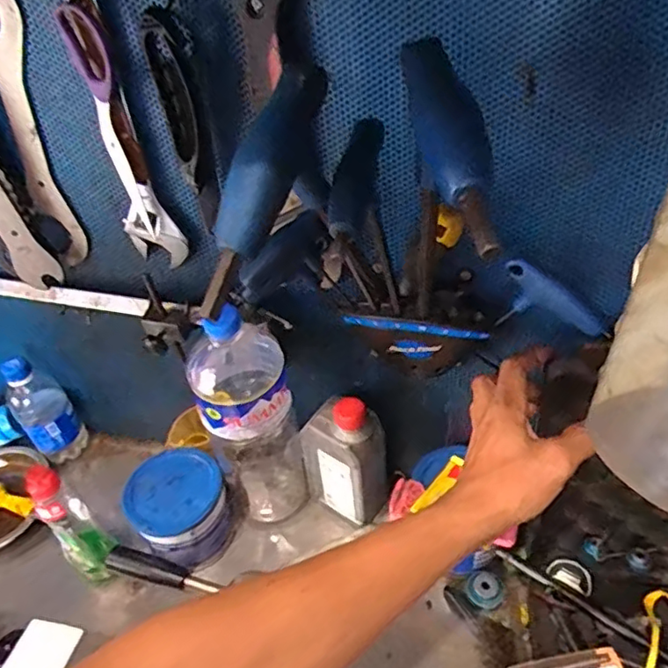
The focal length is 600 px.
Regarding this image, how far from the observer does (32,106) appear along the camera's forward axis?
0.52m

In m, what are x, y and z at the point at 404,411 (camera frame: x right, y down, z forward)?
(0.075, 0.083, 0.640)

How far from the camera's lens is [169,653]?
1.039 feet

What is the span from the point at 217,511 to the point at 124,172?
0.36 meters

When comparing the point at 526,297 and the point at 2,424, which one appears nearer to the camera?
the point at 526,297

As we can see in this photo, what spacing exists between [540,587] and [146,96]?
561mm

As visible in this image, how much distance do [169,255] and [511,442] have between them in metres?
0.37

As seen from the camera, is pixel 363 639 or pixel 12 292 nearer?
pixel 363 639

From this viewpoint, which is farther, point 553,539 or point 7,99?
point 553,539

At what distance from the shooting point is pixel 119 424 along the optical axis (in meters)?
0.81

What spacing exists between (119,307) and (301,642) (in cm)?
40.8

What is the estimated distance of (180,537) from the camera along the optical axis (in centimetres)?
62.6

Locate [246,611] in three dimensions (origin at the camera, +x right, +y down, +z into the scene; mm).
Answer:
(-49, 157, 341)

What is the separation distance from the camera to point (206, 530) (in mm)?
644

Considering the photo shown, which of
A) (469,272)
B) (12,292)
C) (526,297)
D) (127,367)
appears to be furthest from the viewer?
(127,367)

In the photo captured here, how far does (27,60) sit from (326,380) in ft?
1.30

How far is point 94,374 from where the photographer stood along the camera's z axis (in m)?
0.75

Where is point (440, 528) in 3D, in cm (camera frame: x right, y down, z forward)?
(7.0, 12.8, 39.5)

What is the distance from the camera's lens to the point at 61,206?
0.60m

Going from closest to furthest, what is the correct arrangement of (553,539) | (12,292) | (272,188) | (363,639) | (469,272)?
(272,188)
(363,639)
(469,272)
(553,539)
(12,292)

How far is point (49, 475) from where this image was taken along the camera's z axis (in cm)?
60.0

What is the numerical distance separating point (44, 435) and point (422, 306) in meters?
0.53

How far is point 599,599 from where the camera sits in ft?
1.86
